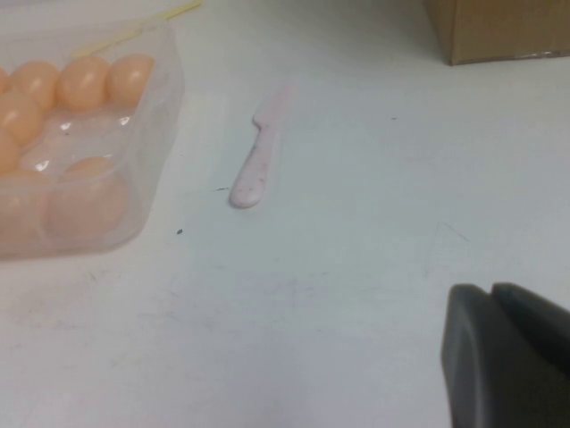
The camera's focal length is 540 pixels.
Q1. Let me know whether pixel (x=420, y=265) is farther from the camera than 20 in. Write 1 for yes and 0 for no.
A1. 0

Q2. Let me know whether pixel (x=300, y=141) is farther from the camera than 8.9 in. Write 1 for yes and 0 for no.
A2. 1

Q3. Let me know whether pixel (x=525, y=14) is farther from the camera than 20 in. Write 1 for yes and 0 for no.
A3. 0

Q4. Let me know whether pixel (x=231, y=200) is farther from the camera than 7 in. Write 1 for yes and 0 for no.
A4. 1

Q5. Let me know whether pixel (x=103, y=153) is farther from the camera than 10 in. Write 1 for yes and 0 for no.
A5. 1

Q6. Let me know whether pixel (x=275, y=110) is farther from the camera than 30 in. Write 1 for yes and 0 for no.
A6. 0

